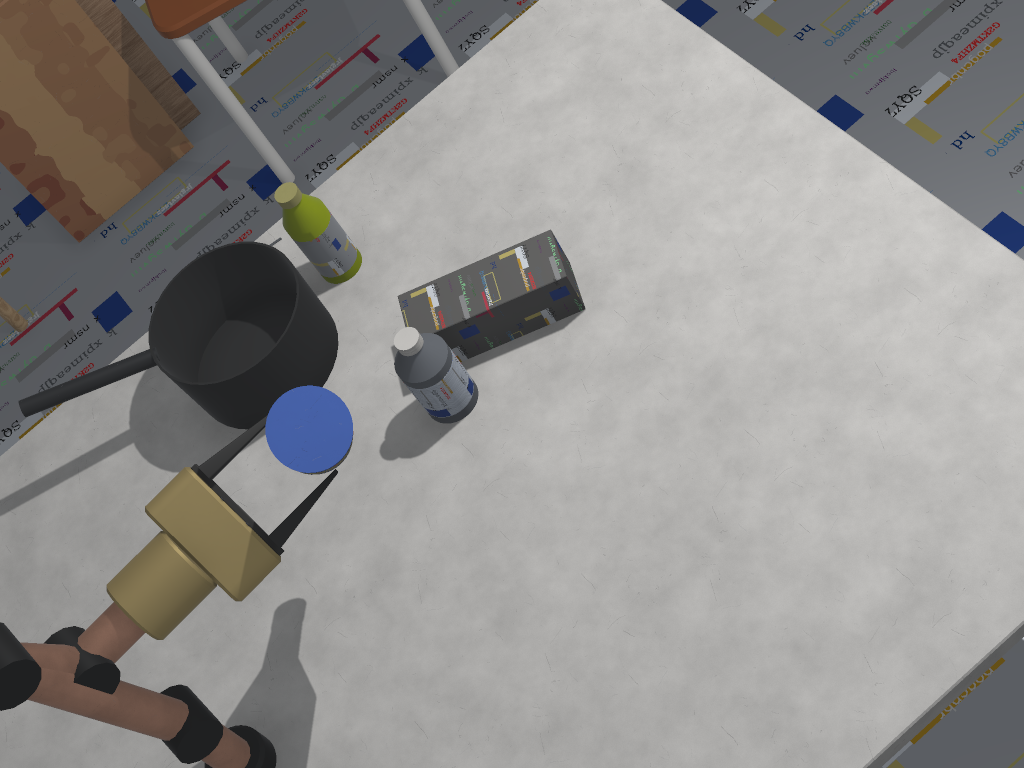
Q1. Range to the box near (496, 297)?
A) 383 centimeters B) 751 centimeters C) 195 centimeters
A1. C)

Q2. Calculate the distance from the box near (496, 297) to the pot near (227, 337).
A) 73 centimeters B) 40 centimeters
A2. B)

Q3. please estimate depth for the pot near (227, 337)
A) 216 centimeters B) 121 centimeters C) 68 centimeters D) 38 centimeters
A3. A)

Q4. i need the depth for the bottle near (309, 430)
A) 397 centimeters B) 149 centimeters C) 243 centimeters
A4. B)

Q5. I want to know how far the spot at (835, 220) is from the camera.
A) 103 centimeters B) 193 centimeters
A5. B)

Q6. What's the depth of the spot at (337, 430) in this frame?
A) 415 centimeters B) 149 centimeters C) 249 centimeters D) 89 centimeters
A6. B)

